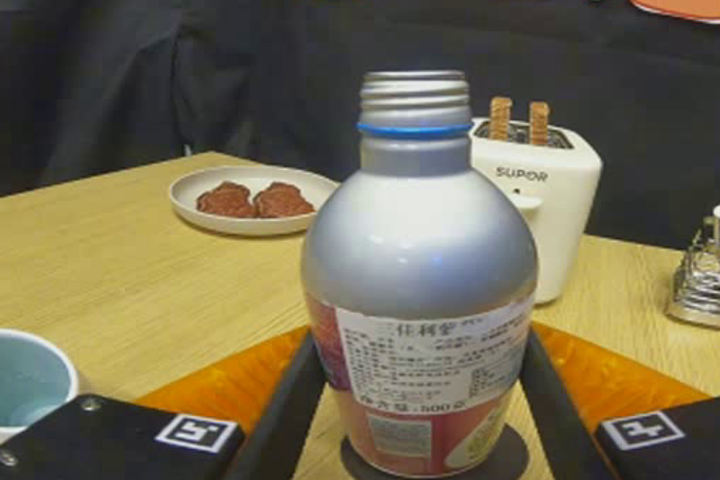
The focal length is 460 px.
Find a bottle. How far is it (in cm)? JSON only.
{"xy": [418, 283], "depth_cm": 10.3}
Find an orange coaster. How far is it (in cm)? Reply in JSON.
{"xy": [624, 383], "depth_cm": 10.2}
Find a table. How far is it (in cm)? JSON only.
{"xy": [85, 269], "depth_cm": 33.3}
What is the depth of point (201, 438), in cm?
7.2
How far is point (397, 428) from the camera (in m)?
0.122
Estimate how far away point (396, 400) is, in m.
0.116
